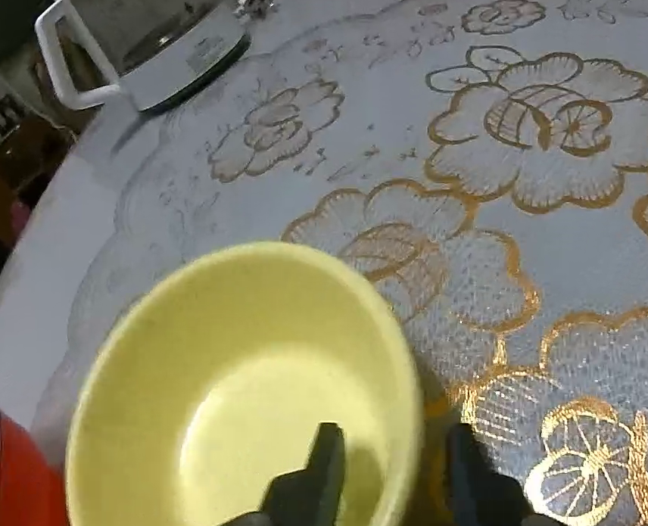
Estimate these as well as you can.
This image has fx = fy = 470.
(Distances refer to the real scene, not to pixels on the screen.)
Input: How far apart, point to point, are the spot at column 135, row 380 and the spot at column 33, row 249?
Output: 0.324 m
Input: How much distance separates the camera from the spot at column 33, row 249?
Output: 0.383 m
Input: How far away does the spot at column 522, row 155 sit from the point where this was shot?
Output: 0.174 m
Input: how about the spot at column 383, row 15, is it farther than 0.7 m from the camera
Reply YES or NO.
Output: NO
Input: Find the distance between the spot at column 383, row 15 and the spot at column 434, row 452.
Output: 0.316 m
Input: I need the actual distance from the spot at column 82, row 120 to the spot at column 522, row 155, not the on-screen one.
Output: 2.259 m
